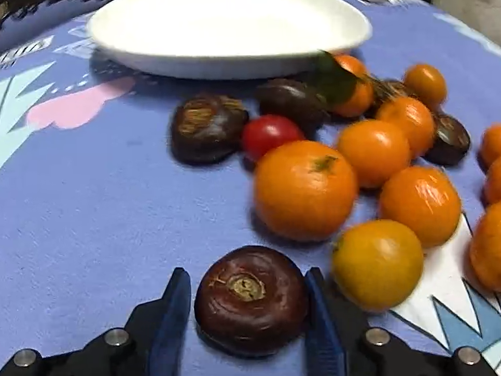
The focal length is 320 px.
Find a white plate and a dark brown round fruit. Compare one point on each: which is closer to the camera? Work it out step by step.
White plate: at (208, 27), depth ≈ 28.0 cm
Dark brown round fruit: at (251, 298), depth ≈ 10.2 cm
Compare the depths: 10.2 < 28.0
Closer: dark brown round fruit
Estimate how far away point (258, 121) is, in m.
0.16
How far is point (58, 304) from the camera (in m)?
0.12
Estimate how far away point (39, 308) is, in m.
0.11
